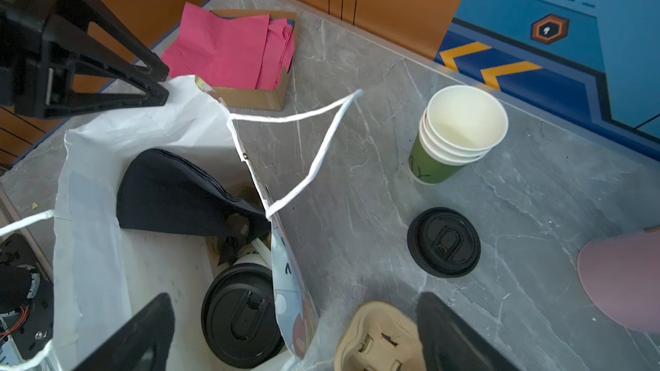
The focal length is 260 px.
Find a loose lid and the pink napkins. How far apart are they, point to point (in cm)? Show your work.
Loose lid: pixel (444, 242), depth ~ 35.4 cm
Pink napkins: pixel (229, 50), depth ~ 55.4 cm
Difference across the image ~ 47.3 cm
Depth difference = 55.4 - 35.4 = 20.0 cm
Straight-line distance = sqrt(difference across the image**2 + depth difference**2) = sqrt(47.3**2 + 20.0**2) = 51.4 cm
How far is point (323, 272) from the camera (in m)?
0.388
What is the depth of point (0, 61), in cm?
14.7
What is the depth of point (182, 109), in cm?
23.9
